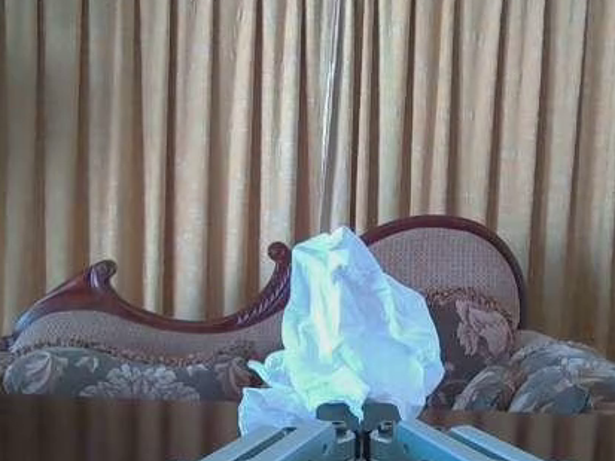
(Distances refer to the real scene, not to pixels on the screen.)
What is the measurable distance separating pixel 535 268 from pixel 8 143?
2.23 metres

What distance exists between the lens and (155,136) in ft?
7.88

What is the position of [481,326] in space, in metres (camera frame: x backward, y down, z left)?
(-1.576, 0.265, -0.481)

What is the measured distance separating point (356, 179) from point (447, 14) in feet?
2.52

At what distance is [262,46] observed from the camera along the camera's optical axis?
2.41m

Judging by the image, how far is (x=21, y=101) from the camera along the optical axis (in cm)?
241.4

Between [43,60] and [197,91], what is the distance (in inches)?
24.63

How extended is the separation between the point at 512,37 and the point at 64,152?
189.0cm

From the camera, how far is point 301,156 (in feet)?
7.86

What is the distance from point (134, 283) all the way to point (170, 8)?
1.11m

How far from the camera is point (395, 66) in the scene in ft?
7.95

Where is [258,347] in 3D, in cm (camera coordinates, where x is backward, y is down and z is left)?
(-172.9, 35.1, 14.6)

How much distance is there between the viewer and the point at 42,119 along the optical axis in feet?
7.93

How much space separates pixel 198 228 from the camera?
7.836 feet

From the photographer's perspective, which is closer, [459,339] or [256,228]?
[459,339]

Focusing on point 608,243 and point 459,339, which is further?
point 608,243

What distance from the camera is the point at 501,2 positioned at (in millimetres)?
2434

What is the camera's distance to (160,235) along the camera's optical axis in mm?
2402

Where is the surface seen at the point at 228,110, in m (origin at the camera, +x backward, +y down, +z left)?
(-2.404, -0.479, 0.315)

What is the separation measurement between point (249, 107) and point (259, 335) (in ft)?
3.32

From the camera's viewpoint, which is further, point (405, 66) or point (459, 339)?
point (405, 66)
